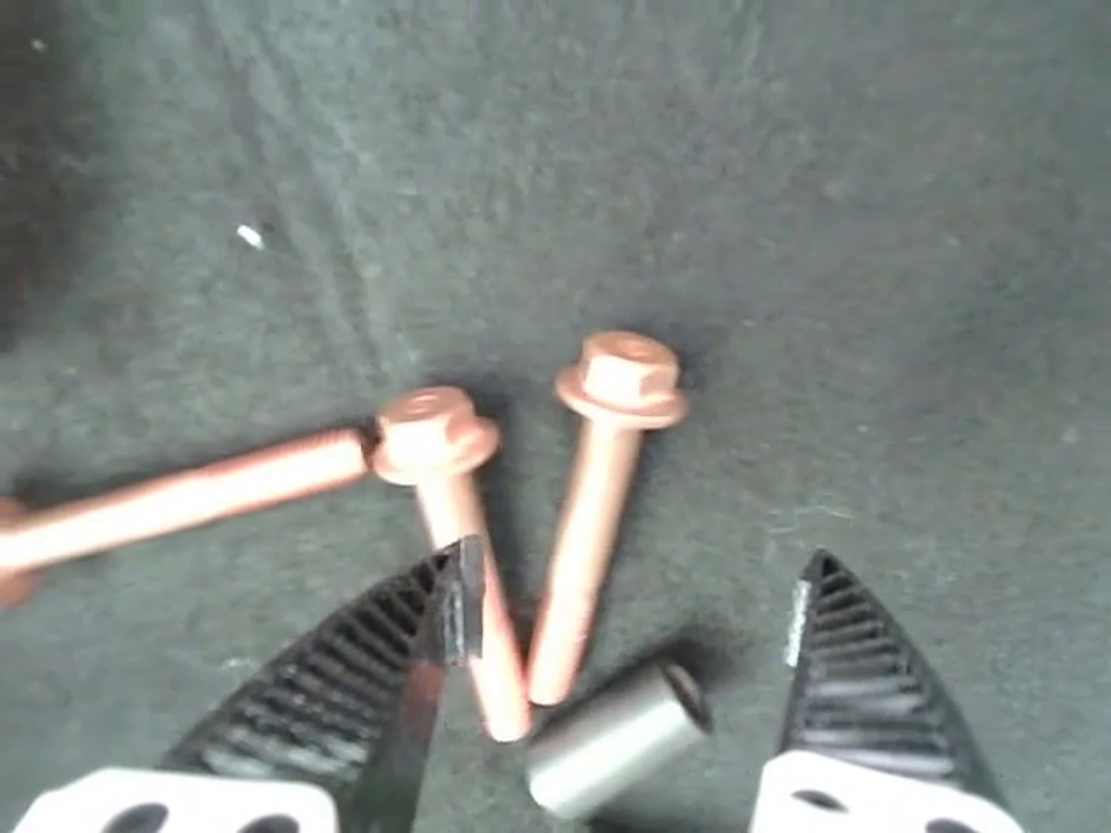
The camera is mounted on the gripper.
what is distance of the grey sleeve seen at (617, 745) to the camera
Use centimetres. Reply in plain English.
In this image, the depth of the grey sleeve seen at (617, 745) is roughly 15.4 cm.
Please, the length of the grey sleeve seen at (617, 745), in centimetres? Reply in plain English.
The true length of the grey sleeve seen at (617, 745), not its pixel size, is 4.1 cm.
